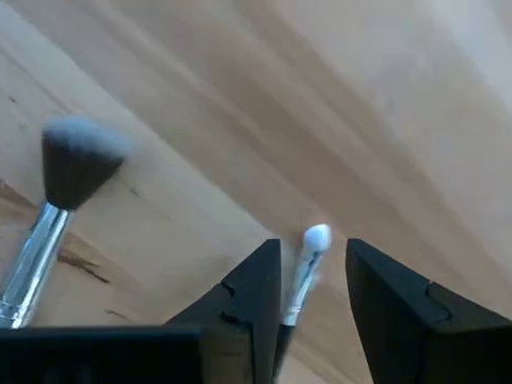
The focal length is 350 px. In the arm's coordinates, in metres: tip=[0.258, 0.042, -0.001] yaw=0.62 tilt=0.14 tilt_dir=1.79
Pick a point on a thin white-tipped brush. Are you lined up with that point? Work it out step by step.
Thin white-tipped brush: at (314, 240)
Spot straight below the gripper: (312, 235)
Offset right in the image ≈ 0.001 m
Offset up in the image ≈ -0.002 m
Image right, in the arm's axes = (cos(yaw), sin(yaw)) = (cos(0.62), sin(0.62)) = (0.814, 0.581)
Image up, in the arm's axes = (-sin(yaw), cos(yaw)) = (-0.581, 0.814)
Move = offset right × image right + offset up × image up = 0.001 × (0.814, 0.581) + (-0.002) × (-0.581, 0.814) = (0.002, -0.001) m
Target = tip + move = (0.258, 0.042) + (0.002, -0.001) = (0.260, 0.041) m
Length of the move = √(0.002² + (-0.001)²) = 0.002 m
Lined up (within 0.02 m)? 0.002 < 0.02, so yes
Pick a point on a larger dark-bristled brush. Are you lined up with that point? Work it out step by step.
Larger dark-bristled brush: at (73, 160)
Spot straight below the gripper: (312, 235)
Offset right in the image ≈ -0.075 m
Offset up in the image ≈ 0.029 m
Image right, in the arm's axes = (cos(yaw), sin(yaw)) = (cos(0.62), sin(0.62)) = (0.814, 0.581)
Image up, in the arm's axes = (-sin(yaw), cos(yaw)) = (-0.581, 0.814)
Move = offset right × image right + offset up × image up = -0.075 × (0.814, 0.581) + 0.029 × (-0.581, 0.814) = (-0.078, -0.020) m
Target = tip + move = (0.258, 0.042) + (-0.078, -0.020) = (0.180, 0.022) m
Length of the move = √((-0.078)² + (-0.020)²) = 0.081 m
Lined up (within 0.02 m)? 0.081 ≥ 0.02, so no
